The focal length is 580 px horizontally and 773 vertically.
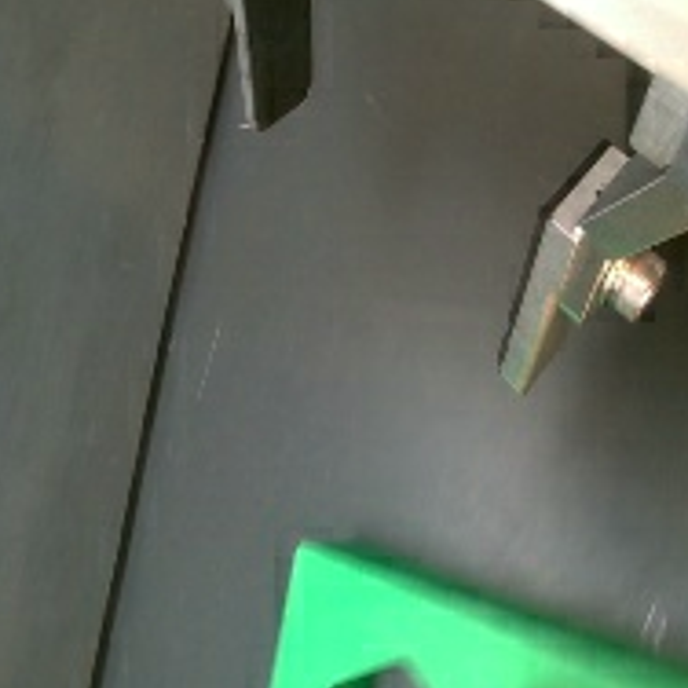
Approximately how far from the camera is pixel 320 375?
0.866ft

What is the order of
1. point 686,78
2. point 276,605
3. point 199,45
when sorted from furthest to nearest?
point 199,45 > point 276,605 > point 686,78

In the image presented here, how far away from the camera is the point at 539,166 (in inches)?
9.41

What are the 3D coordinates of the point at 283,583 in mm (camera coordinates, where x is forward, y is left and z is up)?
(255, 27, -79)

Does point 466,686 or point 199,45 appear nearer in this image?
point 466,686

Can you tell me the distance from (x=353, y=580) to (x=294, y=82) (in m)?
0.121

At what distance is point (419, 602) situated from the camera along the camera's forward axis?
0.599ft

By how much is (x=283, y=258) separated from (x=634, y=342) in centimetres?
15.8

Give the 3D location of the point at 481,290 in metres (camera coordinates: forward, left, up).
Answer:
(0.241, -0.058, 0.017)

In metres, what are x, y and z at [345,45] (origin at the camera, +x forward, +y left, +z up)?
(0.287, -0.001, 0.113)

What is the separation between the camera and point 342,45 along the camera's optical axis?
28.8 cm

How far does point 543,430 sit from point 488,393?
2.4 cm

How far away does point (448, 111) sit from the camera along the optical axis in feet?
0.850

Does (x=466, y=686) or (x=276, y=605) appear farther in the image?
(x=276, y=605)

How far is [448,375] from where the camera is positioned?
0.241 m

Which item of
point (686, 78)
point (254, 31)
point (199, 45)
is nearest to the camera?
point (686, 78)

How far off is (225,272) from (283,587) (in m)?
0.120

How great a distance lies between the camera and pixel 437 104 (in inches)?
10.32

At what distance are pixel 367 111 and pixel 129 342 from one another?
145mm

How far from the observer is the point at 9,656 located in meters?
0.263

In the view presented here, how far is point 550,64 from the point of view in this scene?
0.800ft
